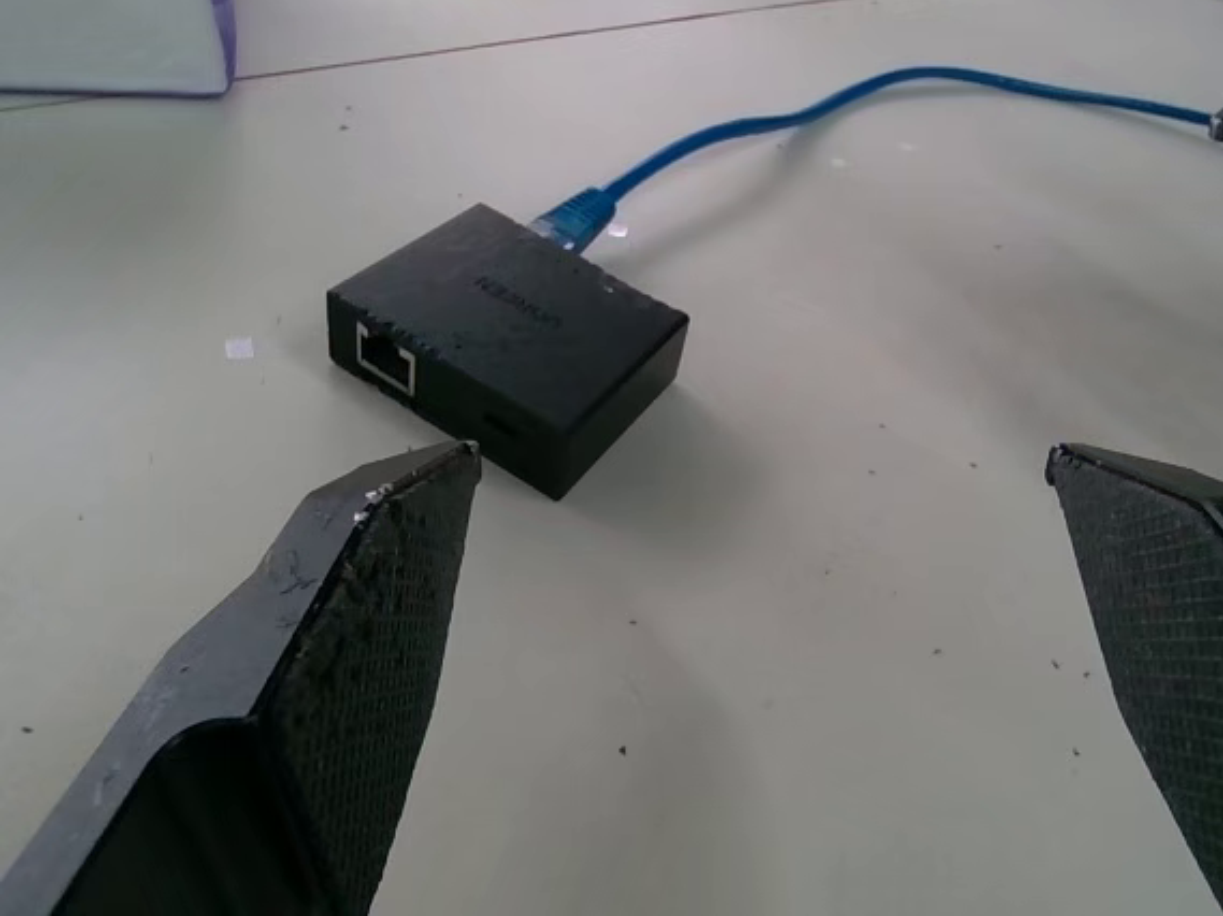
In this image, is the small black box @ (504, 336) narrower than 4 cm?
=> no
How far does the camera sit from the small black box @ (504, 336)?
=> 160 mm
